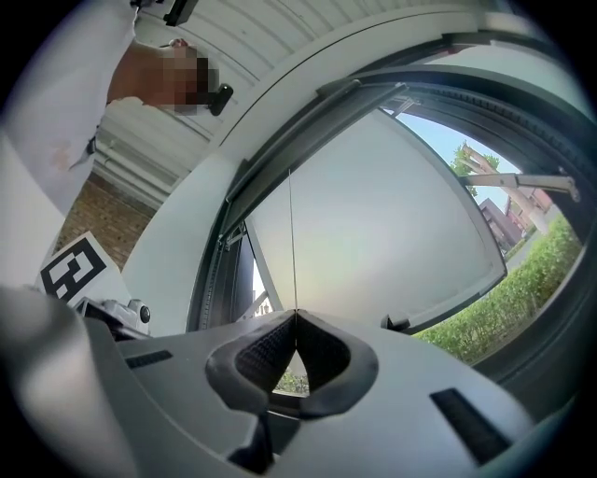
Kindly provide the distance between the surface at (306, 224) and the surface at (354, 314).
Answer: 36.9 cm.
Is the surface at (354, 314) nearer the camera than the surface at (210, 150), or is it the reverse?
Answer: The surface at (354, 314).
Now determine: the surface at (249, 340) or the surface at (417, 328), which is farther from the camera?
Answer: The surface at (417, 328).
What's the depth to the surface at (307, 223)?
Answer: 55.9 cm.
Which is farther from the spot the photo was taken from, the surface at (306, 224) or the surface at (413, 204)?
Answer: The surface at (306, 224).
